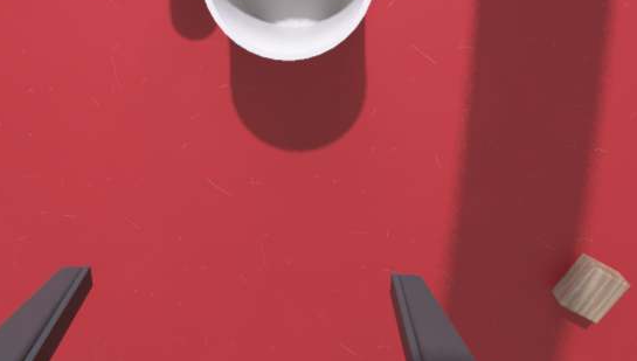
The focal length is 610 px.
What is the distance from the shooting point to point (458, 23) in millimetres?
385

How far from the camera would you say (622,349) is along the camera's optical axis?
483 millimetres

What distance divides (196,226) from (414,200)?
0.157 m

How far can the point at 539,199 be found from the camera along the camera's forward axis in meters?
0.433

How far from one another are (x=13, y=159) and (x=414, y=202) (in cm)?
28.5

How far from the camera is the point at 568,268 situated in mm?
455

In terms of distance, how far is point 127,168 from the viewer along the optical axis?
423 millimetres

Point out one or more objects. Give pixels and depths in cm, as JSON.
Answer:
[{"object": "block", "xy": [590, 289], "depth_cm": 43.9}]

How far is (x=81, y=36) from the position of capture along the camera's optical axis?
38.6cm

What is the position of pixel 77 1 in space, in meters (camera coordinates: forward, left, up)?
(0.377, 0.154, 0.115)

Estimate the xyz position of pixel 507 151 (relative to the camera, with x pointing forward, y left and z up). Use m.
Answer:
(0.419, -0.128, 0.020)

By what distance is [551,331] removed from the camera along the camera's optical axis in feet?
1.563

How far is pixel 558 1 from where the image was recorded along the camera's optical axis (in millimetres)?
380

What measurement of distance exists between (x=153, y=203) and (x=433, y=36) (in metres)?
0.225
